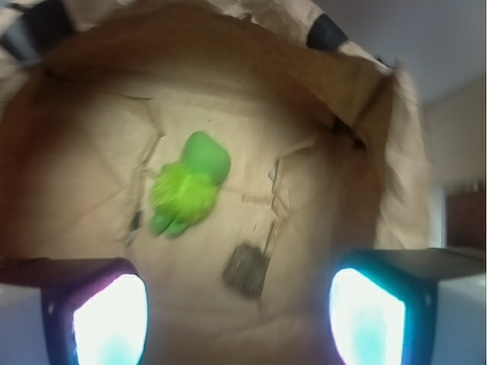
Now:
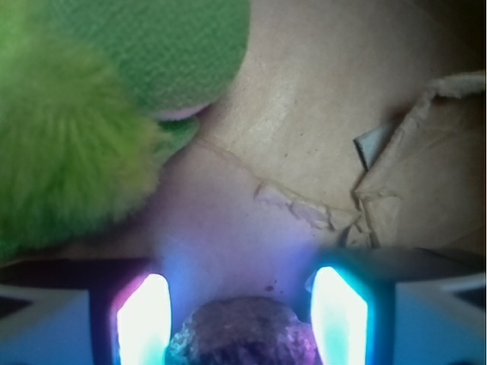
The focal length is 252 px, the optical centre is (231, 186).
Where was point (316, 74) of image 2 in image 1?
[249, 159]
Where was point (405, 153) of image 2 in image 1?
[285, 174]
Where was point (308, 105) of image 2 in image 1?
[249, 169]
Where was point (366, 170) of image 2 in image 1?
[274, 183]
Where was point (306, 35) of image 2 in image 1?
[243, 149]
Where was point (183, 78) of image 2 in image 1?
[217, 177]
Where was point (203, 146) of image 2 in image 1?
[222, 189]
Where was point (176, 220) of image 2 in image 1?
[220, 212]
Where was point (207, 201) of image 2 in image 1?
[227, 204]
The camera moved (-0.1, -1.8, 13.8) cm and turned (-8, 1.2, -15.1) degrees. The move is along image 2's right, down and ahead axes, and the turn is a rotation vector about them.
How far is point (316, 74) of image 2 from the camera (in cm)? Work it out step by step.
Same point in image 1: (249, 159)
Lens distortion: small
With the camera's turn undone = (249, 159) rotated by (8, -1.2, 15.1) degrees = (255, 128)
Parallax in x = 255 - 316 = -61 px
Pixels from centre = 255 - 231 = 24 px
Depth = (focal length * move right - pixels from centre * move ahead) / parallax = (252 * (-0.1) - 24 * 13.8) / (-61) = (-25.2 - 331.2) / (-61) = -356.4 / (-61) = 5.8 cm
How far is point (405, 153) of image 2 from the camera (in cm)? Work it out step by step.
Same point in image 1: (285, 174)
Lens distortion: too large to triangulate
Depth by eye: about 6.4 cm
